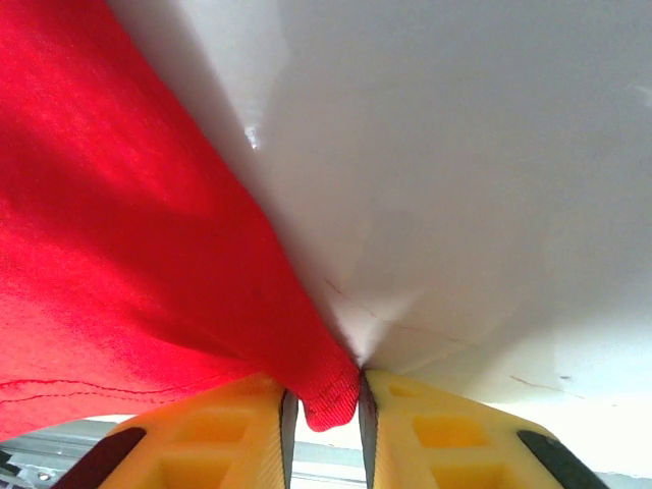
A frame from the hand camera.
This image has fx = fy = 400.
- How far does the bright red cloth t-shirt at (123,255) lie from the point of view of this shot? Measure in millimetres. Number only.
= 67
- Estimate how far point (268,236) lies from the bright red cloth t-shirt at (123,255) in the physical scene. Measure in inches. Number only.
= 1.0
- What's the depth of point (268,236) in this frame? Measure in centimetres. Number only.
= 6.3
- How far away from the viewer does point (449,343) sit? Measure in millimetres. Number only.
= 75
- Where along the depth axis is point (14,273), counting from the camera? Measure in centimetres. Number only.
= 7.3
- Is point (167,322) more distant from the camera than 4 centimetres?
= Yes
